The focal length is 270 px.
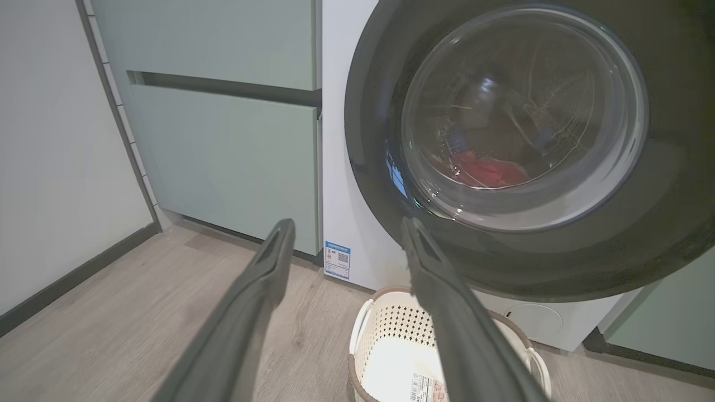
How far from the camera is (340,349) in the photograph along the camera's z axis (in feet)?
1.94

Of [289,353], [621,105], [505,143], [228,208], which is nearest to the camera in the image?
[621,105]

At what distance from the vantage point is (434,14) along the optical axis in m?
0.36

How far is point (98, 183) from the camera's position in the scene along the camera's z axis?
0.72m

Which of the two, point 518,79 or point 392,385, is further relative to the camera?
point 392,385

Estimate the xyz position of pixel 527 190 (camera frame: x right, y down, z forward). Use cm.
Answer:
(28.5, -0.3, 45.4)

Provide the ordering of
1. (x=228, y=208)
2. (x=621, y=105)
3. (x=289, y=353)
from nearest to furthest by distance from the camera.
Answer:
(x=621, y=105), (x=289, y=353), (x=228, y=208)

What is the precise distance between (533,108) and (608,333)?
0.49 metres

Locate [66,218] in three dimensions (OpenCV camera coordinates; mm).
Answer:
(-742, 67, 671)

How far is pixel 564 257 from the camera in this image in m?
0.42

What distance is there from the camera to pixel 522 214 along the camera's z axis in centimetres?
45.8

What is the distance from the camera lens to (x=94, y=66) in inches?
24.74

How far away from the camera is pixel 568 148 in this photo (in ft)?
1.32

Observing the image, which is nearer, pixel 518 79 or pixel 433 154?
pixel 518 79

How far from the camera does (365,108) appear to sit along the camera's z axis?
1.444 feet

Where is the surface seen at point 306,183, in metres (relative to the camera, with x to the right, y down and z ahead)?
(-0.109, -0.020, 0.603)

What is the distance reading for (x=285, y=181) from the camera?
0.62 meters

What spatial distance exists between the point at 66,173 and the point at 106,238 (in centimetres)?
22.2

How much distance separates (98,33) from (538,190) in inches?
38.75

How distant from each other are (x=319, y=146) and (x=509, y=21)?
36.4 centimetres

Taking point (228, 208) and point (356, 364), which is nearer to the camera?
point (356, 364)

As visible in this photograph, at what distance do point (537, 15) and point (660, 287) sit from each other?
0.49m

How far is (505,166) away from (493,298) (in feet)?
0.95
